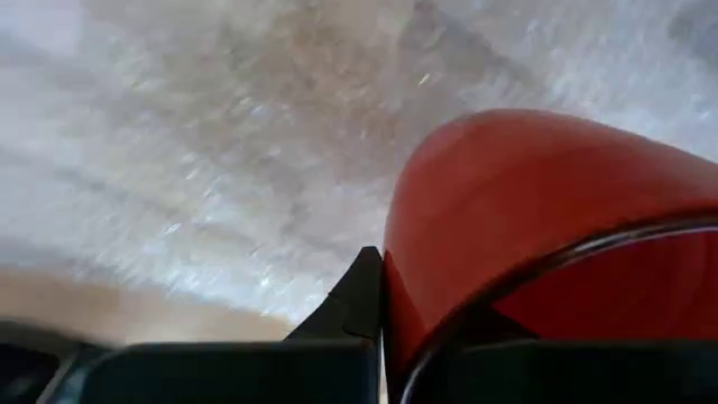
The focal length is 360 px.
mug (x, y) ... (x=527, y=213)
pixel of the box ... not visible
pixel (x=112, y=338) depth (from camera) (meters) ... 0.196
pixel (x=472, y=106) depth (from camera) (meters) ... 0.166
